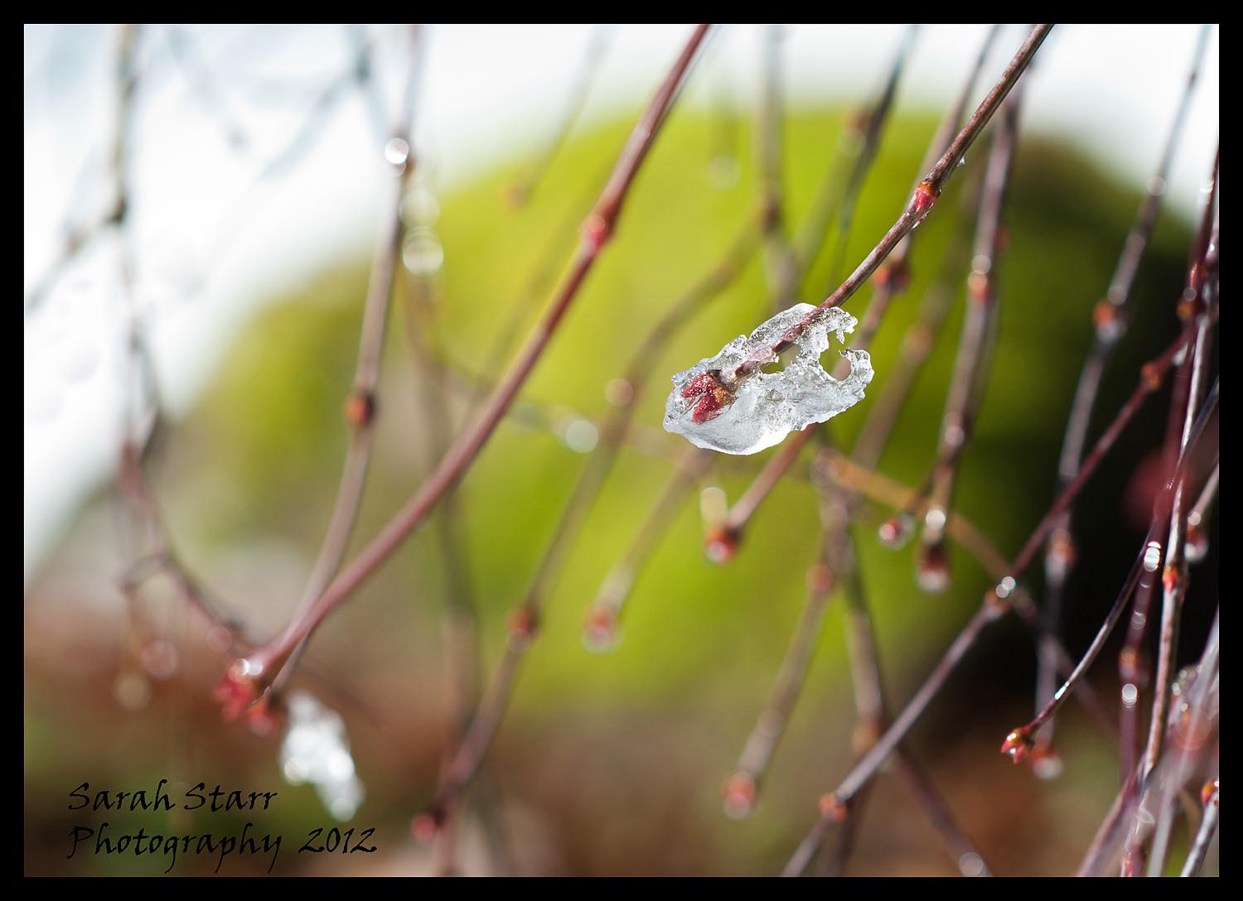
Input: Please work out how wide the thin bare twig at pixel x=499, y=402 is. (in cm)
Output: 0.2 centimetres
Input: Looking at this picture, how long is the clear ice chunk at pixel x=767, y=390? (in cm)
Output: 2.3 centimetres
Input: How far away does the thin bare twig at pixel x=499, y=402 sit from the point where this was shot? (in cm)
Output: 14.9 centimetres
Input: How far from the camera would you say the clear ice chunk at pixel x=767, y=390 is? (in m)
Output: 0.133 metres
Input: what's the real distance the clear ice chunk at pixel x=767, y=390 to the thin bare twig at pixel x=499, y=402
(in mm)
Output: 34 millimetres
